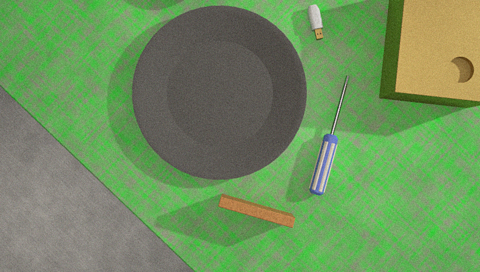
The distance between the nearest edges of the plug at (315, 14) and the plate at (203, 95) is 0.031 m.
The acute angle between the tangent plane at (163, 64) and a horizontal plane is 21°.
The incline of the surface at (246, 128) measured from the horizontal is 0°.
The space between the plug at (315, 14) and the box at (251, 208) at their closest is 0.211 m.
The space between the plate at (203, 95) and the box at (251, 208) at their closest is 0.018 m.
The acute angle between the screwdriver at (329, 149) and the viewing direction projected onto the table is 16°.
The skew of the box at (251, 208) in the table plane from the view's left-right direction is 16°.
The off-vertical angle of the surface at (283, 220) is 90°.
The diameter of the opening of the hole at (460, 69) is 0.029 m.
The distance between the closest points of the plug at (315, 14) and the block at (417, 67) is 0.077 m.
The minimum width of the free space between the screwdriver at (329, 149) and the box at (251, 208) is 0.034 m.
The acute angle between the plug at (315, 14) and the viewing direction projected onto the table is 12°.
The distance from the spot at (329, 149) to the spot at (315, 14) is 0.164 m.
